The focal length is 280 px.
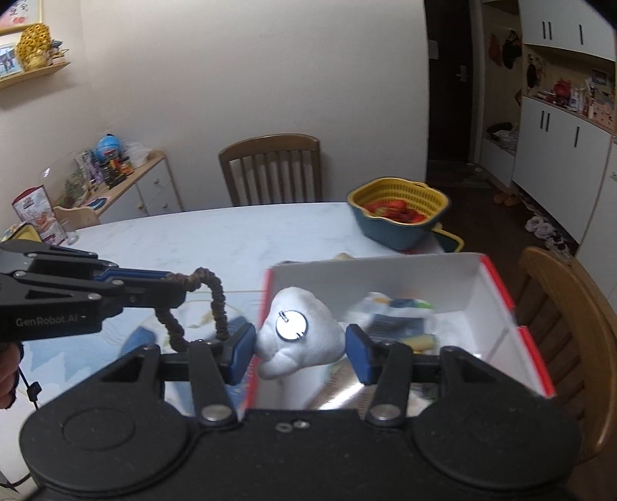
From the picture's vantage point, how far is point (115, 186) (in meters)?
1.019

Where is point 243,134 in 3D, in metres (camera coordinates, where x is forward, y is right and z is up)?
(1.231, -0.273, 0.602)

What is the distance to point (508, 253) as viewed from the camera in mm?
1566

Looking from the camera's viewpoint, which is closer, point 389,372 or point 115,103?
point 389,372

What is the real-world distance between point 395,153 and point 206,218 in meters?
0.971

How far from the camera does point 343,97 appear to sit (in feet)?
3.637

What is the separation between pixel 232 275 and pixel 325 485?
0.501m

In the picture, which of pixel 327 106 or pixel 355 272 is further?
pixel 327 106

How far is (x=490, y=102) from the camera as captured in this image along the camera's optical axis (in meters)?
2.121

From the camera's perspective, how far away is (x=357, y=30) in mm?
901

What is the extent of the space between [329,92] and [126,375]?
130.1cm

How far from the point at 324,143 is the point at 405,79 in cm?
49.5

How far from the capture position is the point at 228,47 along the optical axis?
96.4 cm

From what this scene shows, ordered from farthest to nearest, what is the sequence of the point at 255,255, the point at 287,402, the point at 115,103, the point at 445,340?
the point at 115,103 > the point at 255,255 > the point at 445,340 > the point at 287,402

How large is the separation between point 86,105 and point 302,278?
4.980 feet

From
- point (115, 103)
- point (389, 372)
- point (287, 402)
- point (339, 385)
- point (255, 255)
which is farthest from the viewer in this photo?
point (115, 103)

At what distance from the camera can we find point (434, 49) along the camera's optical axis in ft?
6.549

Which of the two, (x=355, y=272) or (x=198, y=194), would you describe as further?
(x=198, y=194)

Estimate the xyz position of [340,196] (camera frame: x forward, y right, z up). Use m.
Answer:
(1.413, 0.196, 0.336)

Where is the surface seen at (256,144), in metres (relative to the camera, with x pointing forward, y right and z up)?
(1.179, -0.198, 0.522)

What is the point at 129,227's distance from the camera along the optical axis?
74.1 cm

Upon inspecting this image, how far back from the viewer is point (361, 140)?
1.230m

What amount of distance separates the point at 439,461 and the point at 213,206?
1556 mm
